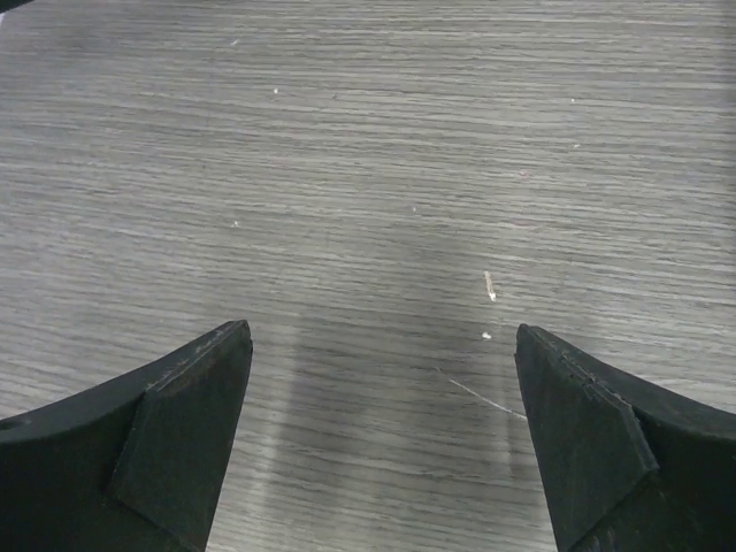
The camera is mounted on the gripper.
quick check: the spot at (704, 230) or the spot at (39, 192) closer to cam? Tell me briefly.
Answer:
Should be the spot at (704, 230).
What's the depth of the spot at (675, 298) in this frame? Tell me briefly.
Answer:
Its depth is about 162mm.
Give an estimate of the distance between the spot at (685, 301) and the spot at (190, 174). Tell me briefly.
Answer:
Roughly 193mm in a straight line.
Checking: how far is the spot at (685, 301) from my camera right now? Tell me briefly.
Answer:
The spot at (685, 301) sits about 162mm away.
